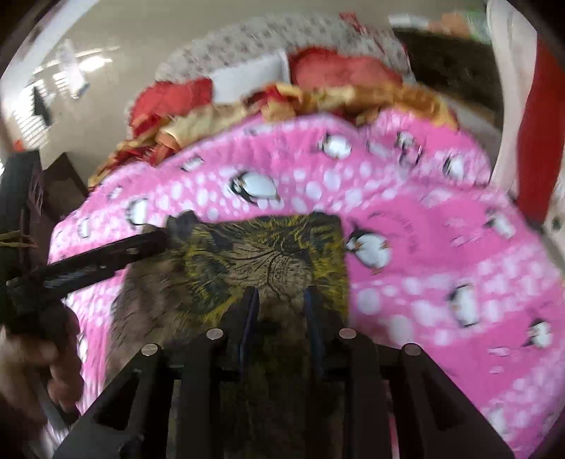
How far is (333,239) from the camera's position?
17.0 centimetres

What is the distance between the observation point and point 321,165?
23.3cm

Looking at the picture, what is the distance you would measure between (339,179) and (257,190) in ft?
0.289

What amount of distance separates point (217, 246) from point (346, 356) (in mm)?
144

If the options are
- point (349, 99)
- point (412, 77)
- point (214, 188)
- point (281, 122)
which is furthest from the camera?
point (412, 77)

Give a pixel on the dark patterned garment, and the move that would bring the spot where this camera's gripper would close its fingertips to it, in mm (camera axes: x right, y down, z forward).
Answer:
(268, 261), offset (-12, -18, 36)

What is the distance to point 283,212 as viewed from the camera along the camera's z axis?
20.5 cm

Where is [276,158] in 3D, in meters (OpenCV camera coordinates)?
(-0.007, -0.096, 0.252)

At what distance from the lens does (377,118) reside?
14.41 inches

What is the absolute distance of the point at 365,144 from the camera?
0.803 feet

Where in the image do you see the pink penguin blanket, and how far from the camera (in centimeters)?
(441,268), 14.2 centimeters

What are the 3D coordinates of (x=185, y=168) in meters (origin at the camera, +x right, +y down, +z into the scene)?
(-0.132, -0.094, 0.266)

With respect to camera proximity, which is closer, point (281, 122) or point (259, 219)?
point (259, 219)

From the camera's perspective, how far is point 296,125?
0.906 ft

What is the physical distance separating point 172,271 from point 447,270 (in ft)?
0.794

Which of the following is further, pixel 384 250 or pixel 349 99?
pixel 349 99

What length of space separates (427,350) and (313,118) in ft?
1.046

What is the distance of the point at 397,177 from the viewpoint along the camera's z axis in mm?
191

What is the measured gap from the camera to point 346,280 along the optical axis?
0.157 m
